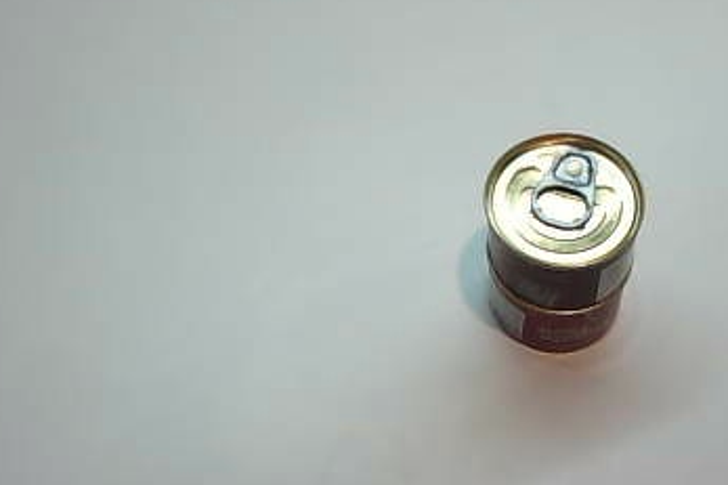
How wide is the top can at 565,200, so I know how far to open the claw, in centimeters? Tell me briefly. Width-wise, the top can at 565,200 comes in at 5.3 cm.
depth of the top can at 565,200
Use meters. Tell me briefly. Measured from the camera, the top can at 565,200 is 0.326 m away.
